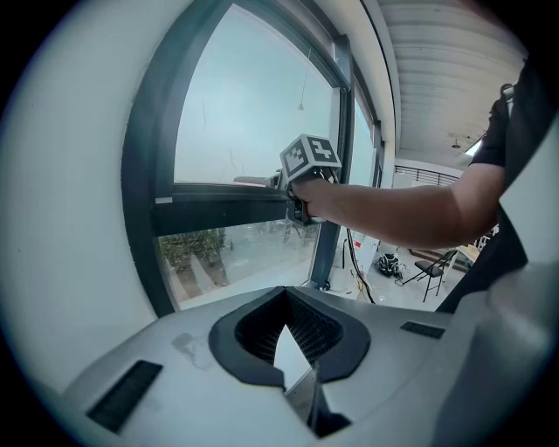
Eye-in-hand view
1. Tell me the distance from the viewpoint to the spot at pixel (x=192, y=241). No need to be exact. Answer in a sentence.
The spot at pixel (x=192, y=241) appears at a camera distance of 35 cm.
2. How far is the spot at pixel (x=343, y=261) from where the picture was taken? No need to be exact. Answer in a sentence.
The estimated depth of the spot at pixel (x=343, y=261) from the camera is 93 cm.
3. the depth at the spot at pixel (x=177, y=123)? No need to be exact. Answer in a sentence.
The image puts the spot at pixel (x=177, y=123) at a depth of 18 cm.
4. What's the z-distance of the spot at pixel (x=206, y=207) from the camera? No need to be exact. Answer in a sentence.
Seen from the camera, the spot at pixel (x=206, y=207) lies at a depth of 27 cm.
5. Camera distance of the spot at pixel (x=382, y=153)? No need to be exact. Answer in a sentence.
The distance between the lens and the spot at pixel (x=382, y=153) is 238 cm.
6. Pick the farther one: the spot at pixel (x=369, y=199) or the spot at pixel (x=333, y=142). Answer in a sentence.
For the spot at pixel (x=369, y=199) versus the spot at pixel (x=333, y=142), the deeper object is the spot at pixel (x=333, y=142).
